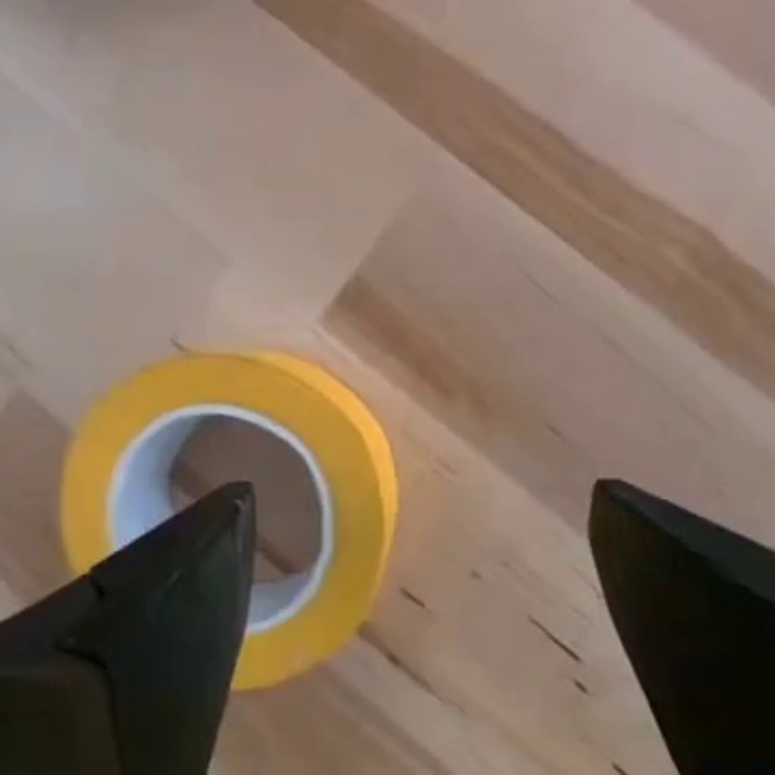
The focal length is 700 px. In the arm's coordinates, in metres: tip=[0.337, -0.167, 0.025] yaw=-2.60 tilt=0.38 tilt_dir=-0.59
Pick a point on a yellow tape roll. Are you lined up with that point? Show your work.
Yellow tape roll: pixel (360, 500)
Spot straight below the gripper: (447, 476)
Offset right in the image ≈ -0.014 m
Offset up in the image ≈ -0.002 m
Image right, in the arm's axes = (cos(yaw), sin(yaw)) = (cos(-2.60), sin(-2.60)) = (-0.857, -0.516)
Image up, in the arm's axes = (-sin(yaw), cos(yaw)) = (0.516, -0.857)
Move = offset right × image right + offset up × image up = -0.014 × (-0.857, -0.516) + (-0.002) × (0.516, -0.857) = (0.011, 0.009) m
Target = tip + move = (0.337, -0.167) + (0.011, 0.009) = (0.348, -0.158) m
Length of the move = √(0.011² + 0.009²) = 0.014 m
Lined up (within 0.02 m)? 0.014 < 0.02, so yes
